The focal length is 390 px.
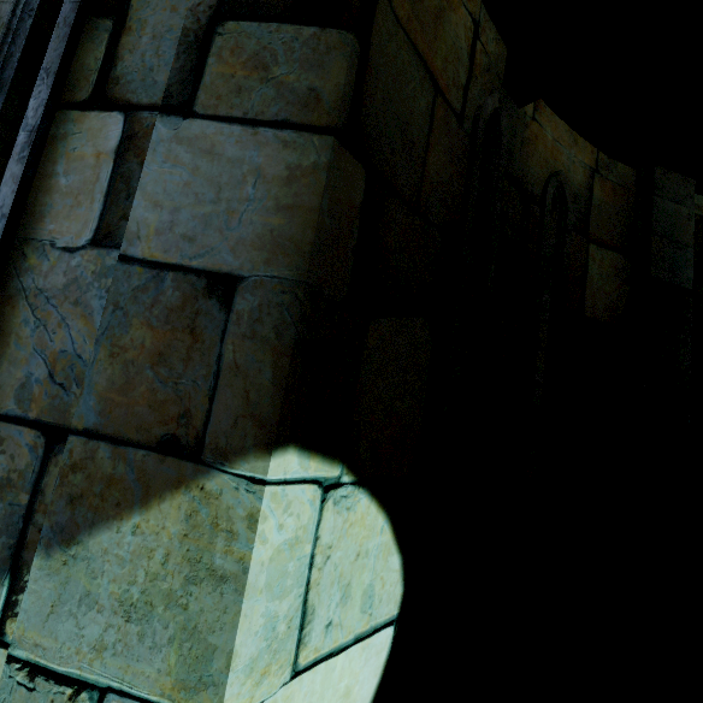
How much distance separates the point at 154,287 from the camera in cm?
128

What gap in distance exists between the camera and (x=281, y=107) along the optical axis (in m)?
1.35

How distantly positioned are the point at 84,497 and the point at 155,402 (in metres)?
0.35

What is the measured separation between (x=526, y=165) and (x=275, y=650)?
3.03m

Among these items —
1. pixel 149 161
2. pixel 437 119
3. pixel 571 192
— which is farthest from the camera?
pixel 571 192

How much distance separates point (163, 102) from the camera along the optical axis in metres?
1.40

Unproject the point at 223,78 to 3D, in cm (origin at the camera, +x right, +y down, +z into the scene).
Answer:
(-47, -100, 139)

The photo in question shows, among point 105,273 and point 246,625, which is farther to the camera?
point 105,273

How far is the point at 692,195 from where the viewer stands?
3.35m

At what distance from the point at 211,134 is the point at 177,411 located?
3.20ft

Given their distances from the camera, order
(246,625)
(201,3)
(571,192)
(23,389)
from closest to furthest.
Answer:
(246,625) → (23,389) → (201,3) → (571,192)

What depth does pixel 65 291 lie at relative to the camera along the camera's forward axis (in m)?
1.31

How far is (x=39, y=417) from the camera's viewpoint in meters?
1.24

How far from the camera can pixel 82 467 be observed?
1199 millimetres

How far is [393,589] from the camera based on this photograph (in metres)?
1.71

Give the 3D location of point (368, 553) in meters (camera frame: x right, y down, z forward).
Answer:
(0.07, 0.82, 1.58)

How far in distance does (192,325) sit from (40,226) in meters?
0.72

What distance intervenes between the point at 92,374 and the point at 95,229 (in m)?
0.52

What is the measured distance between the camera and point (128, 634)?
1.10 metres

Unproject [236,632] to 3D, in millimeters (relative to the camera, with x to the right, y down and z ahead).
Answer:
(-323, 783, 1081)

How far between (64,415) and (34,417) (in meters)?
0.11

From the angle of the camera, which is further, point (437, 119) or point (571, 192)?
point (571, 192)

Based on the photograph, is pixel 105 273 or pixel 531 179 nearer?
pixel 105 273
